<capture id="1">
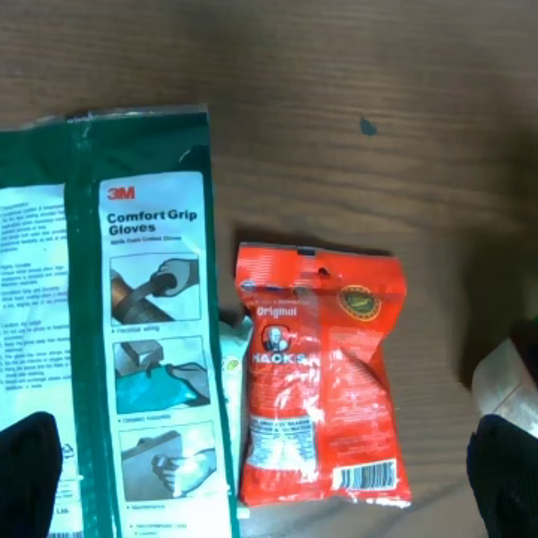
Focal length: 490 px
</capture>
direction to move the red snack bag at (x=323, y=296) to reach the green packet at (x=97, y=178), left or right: left
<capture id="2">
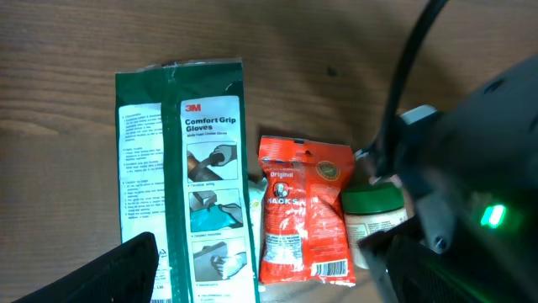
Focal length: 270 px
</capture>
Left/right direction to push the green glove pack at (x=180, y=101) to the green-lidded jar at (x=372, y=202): right.
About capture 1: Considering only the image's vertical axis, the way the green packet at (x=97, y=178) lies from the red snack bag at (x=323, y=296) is up.
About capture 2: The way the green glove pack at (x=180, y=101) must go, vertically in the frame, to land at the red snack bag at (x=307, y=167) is down.
